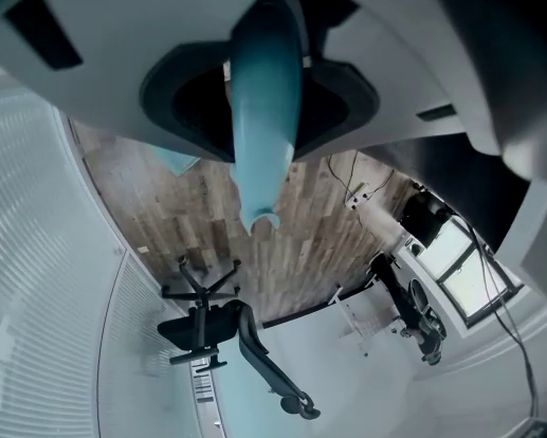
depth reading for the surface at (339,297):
2.75 m
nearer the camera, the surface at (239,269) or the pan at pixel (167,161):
the pan at pixel (167,161)
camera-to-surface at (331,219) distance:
1.32 m
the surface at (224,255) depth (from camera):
1.12 m
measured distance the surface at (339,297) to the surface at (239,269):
2.40 m
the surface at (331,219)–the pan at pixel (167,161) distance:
1.22 m
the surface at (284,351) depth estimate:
1.97 m
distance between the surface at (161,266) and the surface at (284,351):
2.24 m
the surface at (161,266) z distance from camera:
0.93 m
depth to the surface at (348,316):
2.19 m
